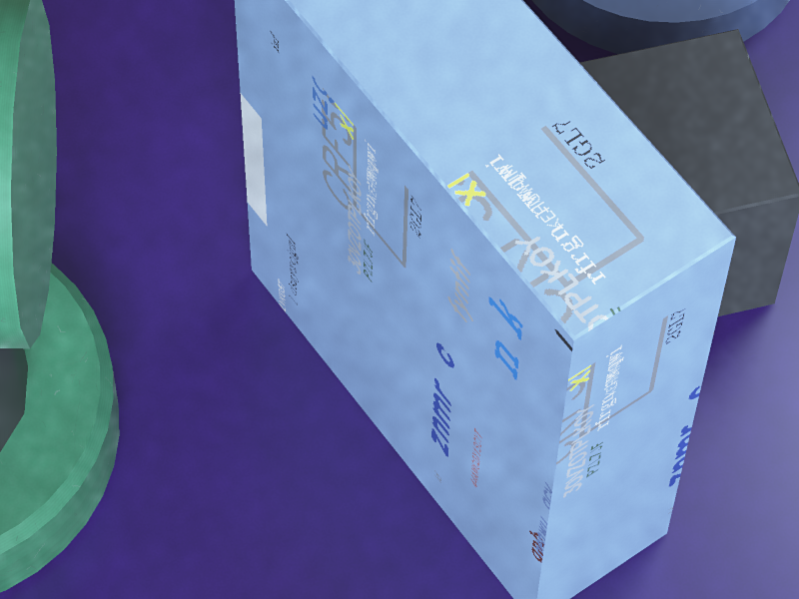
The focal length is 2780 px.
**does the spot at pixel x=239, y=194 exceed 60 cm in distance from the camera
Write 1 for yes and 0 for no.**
1

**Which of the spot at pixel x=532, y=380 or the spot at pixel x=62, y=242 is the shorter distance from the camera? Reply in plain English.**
The spot at pixel x=532, y=380 sits closer.

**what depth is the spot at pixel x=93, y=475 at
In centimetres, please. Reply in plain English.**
Looks like 91.3 cm.

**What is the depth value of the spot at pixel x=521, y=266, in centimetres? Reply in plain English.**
Close to 75.7 cm.

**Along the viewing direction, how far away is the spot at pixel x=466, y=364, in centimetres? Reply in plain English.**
Somewhere near 83.4 cm.

